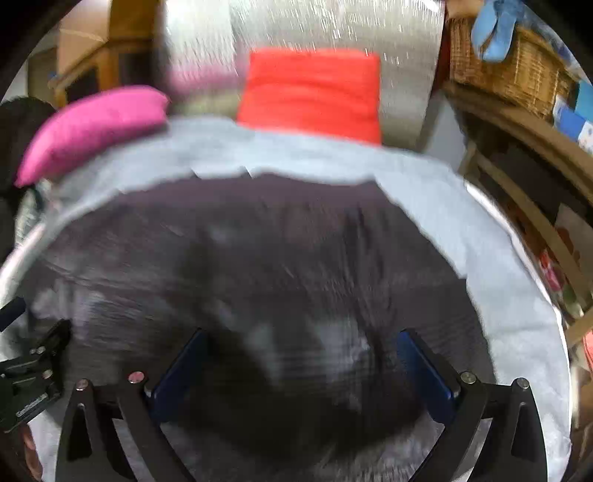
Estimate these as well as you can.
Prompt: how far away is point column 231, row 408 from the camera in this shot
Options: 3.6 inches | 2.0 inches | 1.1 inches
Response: 3.6 inches

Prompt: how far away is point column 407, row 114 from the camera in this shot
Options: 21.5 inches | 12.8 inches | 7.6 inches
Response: 21.5 inches

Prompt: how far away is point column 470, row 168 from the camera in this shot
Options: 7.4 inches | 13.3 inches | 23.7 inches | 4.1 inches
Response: 23.7 inches

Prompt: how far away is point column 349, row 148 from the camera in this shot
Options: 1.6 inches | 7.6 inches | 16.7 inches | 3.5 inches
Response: 16.7 inches

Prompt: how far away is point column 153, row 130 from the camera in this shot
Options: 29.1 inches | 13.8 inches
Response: 13.8 inches

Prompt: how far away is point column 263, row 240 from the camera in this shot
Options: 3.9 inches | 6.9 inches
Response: 6.9 inches

